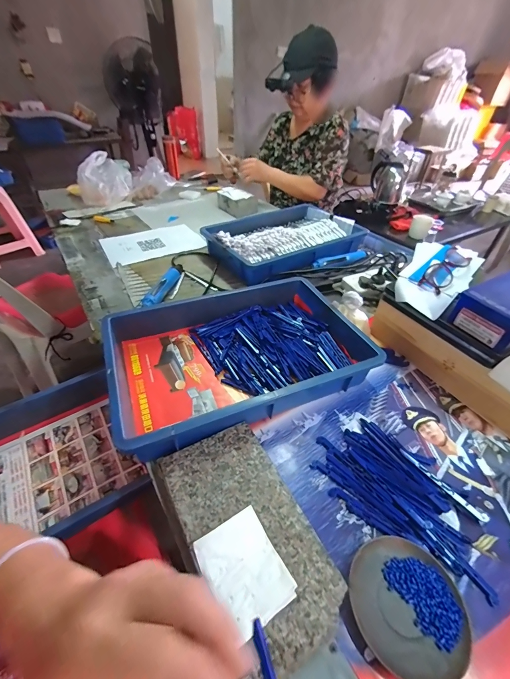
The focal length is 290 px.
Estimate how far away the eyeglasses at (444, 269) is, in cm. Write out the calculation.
Edges: (457, 247), (420, 286)
Physical size ≈ 9.6 cm
Apparent size = √((457 - 420)² + (286 - 247)²) = 54 px
Distance = focal length × physical size / apparent size = 290 × 9.6 / 54 = 51.6 cm
